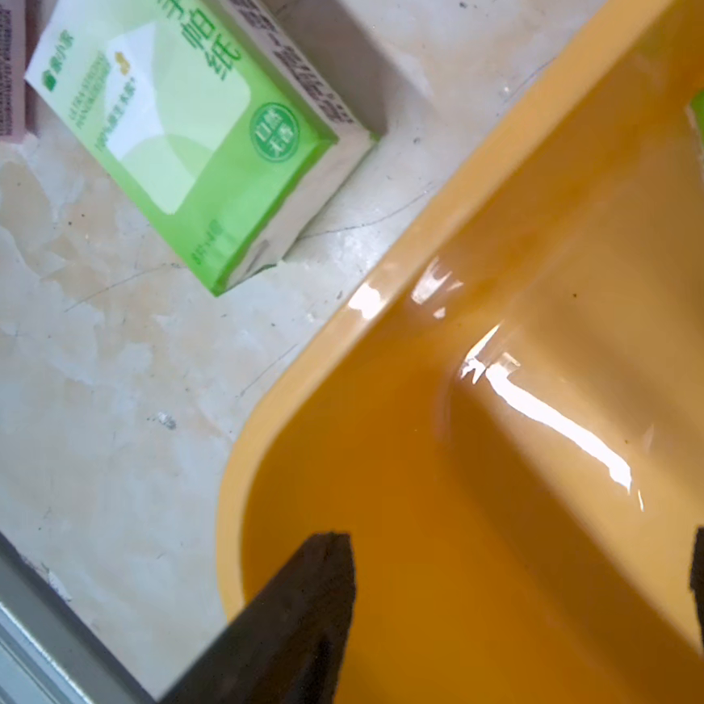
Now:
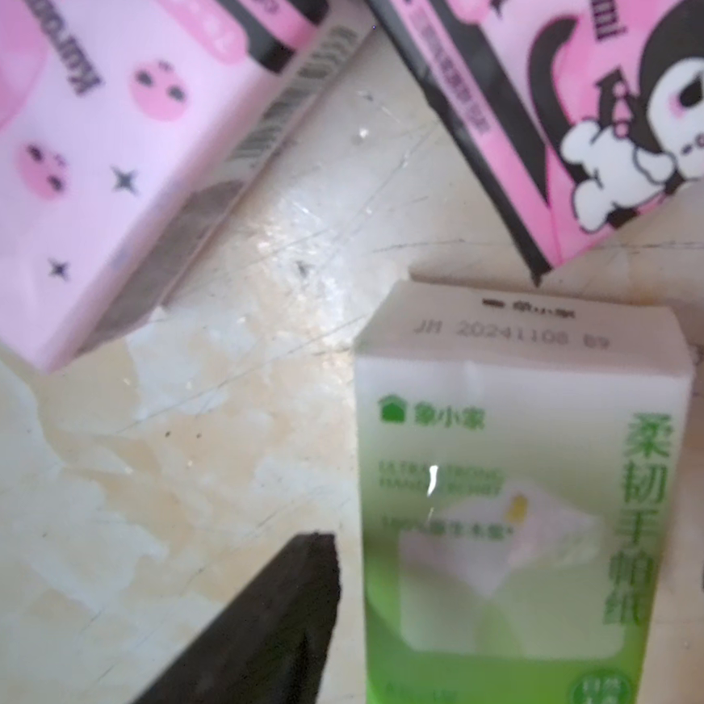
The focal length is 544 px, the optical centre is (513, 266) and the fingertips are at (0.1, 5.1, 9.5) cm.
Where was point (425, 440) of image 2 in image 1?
[67, 77]
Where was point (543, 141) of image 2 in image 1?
out of view
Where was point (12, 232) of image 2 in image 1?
out of view
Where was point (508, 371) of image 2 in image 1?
out of view
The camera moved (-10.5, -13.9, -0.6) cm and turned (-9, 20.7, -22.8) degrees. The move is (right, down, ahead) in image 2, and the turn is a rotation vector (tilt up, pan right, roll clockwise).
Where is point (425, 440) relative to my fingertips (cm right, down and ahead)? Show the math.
In image 1: (67, 77)
Lens distortion: small
Corrected for the turn = (67, 77) rotated by (9, -20.7, 22.8) degrees = (-293, -491)
Parallax in y = -491 - 440 = -931 px
Pixels from centre = -491 - 266 = -757 px
Depth = (focal length × move down - pixels from centre × move ahead) / parallax = (544 × (-13.9) - (-757) × (-0.6)) / (-931) = (-7561.6 - 454.2) / (-931) = -8015.8 / (-931) = 8.6 cm
Right of the camera ≈ -1.4 cm
Down from the camera ≈ 2.6 cm
From the fingertips = (right, down, depth) - fingertips = (-1.4, 2.6, 8.6) - (0.1, 5.1, 9.5) = (-1.5, -2.5, -0.9) cm
If I closed now, would that point be between the fingertips? no
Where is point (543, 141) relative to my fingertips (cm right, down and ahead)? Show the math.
In image 1: out of view, so can't triangulate
Depth ≈ 7.6 cm
Right of the camera = (x - centre x) × depth / focal length = (543 - 513) × 7.6 / 544 = 0.4 cm
Down from the camera = (y - centre y) × depth / focal length = (141 - 266) × 7.6 / 544 = -1.7 cm
From the fingertips = (right, down, depth) - fingertips = (0.4, -1.7, 7.6) - (0.1, 5.1, 9.5) = (0.3, -6.8, -1.9) cm
If I closed now, would that point be between the fingertips? no
